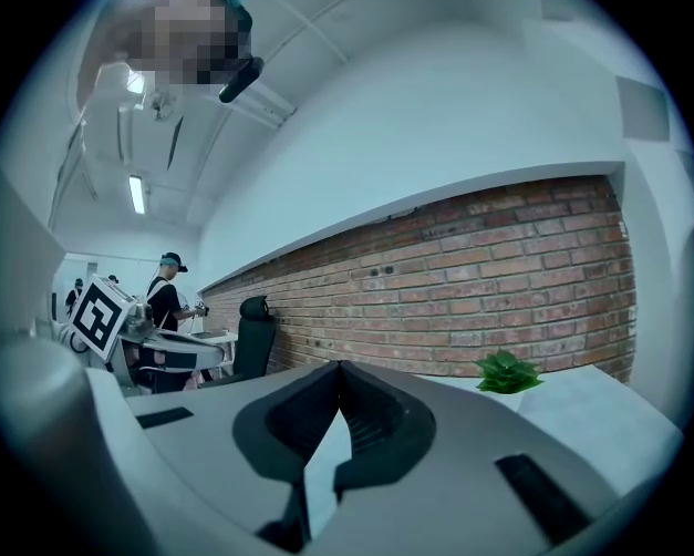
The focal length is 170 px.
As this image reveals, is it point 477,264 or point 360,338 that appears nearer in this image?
point 477,264

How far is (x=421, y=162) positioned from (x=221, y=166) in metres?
2.703

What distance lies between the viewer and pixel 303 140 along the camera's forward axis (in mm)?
945

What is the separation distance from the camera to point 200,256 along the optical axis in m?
2.740

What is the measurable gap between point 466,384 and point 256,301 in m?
1.215

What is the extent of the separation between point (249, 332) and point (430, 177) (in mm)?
1351

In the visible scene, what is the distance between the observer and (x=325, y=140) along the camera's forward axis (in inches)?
31.90

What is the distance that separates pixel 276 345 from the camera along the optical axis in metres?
1.144

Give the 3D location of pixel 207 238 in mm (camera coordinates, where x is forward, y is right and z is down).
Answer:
(2436, -2476, -704)

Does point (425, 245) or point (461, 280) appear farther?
point (425, 245)

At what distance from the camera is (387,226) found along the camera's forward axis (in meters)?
0.714

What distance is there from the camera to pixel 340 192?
0.712 m

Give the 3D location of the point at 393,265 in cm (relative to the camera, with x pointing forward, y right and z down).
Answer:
(68.9, 19.5, -5.4)

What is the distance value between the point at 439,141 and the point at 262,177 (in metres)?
1.382

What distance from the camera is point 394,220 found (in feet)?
2.288

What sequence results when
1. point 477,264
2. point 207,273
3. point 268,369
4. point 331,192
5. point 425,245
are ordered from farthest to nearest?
point 207,273 > point 268,369 > point 331,192 > point 425,245 > point 477,264

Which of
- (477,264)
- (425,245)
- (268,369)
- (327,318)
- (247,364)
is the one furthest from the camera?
(268,369)

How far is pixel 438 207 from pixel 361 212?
1.020 feet

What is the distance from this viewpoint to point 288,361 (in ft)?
3.431

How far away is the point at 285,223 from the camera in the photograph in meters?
0.950

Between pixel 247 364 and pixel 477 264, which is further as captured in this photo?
pixel 247 364

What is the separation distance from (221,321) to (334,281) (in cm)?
215.1

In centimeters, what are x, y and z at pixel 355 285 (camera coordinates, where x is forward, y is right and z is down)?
(78.8, 4.2, 3.4)
